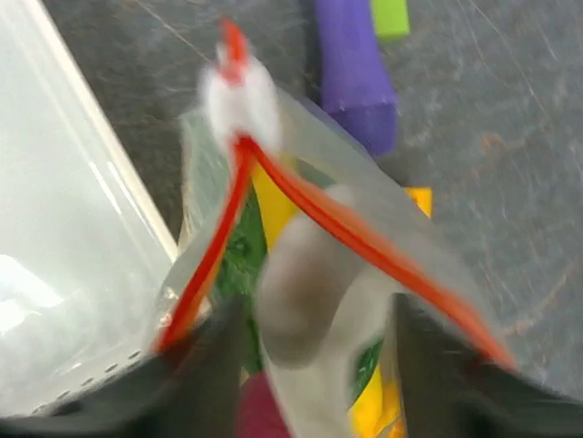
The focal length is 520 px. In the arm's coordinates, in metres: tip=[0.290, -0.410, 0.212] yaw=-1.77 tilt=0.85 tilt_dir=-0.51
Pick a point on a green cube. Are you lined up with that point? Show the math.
Green cube: pixel (390, 17)
Where the gripper would land if lowered vertically: (223, 247)
Offset right in the image ≈ 0.103 m
Offset up in the image ≈ 0.143 m
Image right, in the arm's axes = (cos(yaw), sin(yaw)) = (cos(-1.77), sin(-1.77)) = (-0.198, -0.980)
Image up, in the arm's axes = (-sin(yaw), cos(yaw)) = (0.980, -0.198)
Move = offset right × image right + offset up × image up = 0.103 × (-0.198, -0.980) + 0.143 × (0.980, -0.198) = (0.120, -0.129) m
New position = tip + move = (0.290, -0.410) + (0.120, -0.129) = (0.410, -0.539) m
Length of the move = √(0.120² + (-0.129)²) = 0.176 m
Lined up (within 0.02 m)? 0.176 ≥ 0.02, so no
